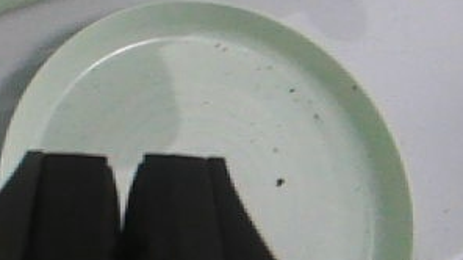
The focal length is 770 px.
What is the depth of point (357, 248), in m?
0.346
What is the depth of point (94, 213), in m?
0.098
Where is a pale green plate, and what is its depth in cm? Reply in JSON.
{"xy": [204, 79], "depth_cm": 36.5}
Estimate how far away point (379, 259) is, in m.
0.342
